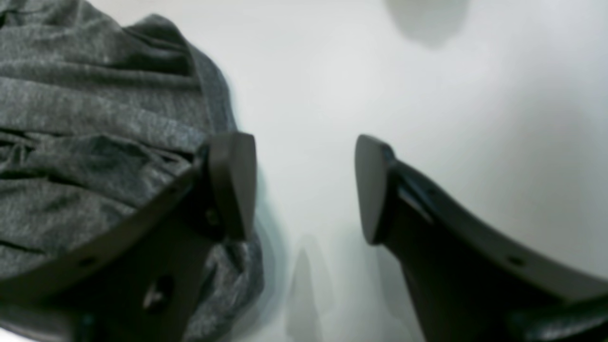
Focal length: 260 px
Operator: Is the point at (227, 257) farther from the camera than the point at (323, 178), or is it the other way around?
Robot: The point at (323, 178)
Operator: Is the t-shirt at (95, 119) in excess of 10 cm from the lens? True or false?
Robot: True
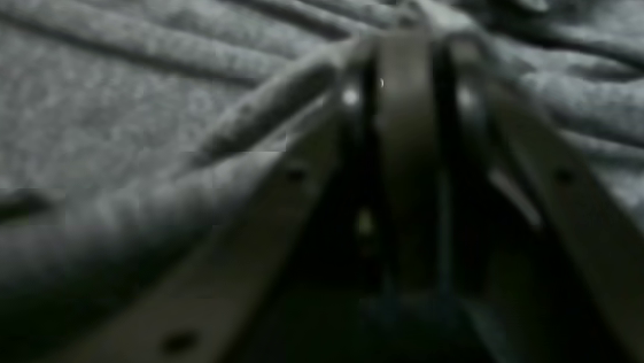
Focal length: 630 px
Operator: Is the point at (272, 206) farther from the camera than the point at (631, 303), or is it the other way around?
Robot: The point at (272, 206)
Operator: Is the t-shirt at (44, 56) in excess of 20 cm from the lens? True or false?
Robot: True
